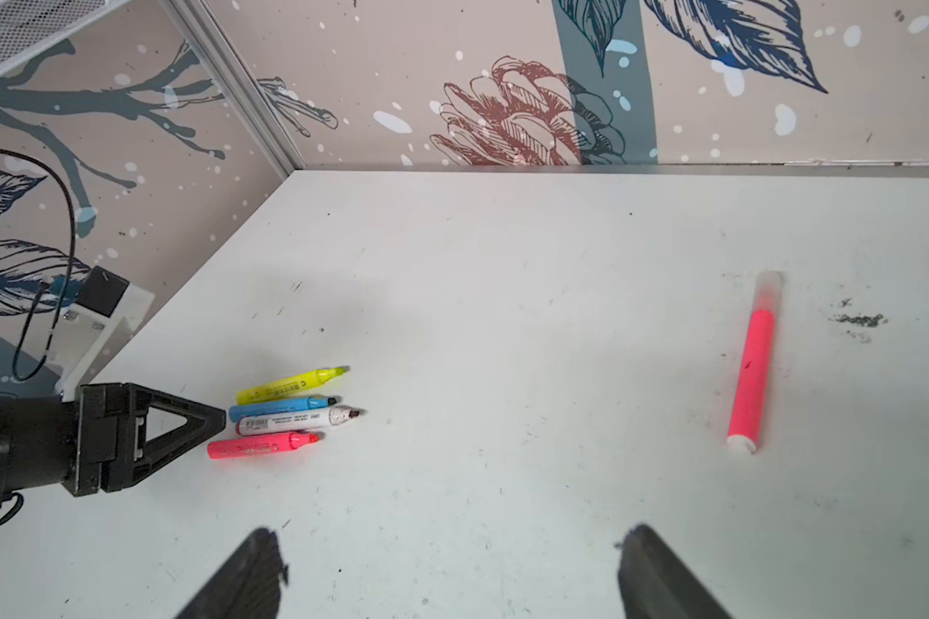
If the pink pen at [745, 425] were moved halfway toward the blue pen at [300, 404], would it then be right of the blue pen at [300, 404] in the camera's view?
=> yes
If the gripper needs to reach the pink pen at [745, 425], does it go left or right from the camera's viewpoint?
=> right
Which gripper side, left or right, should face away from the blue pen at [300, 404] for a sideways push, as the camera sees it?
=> right
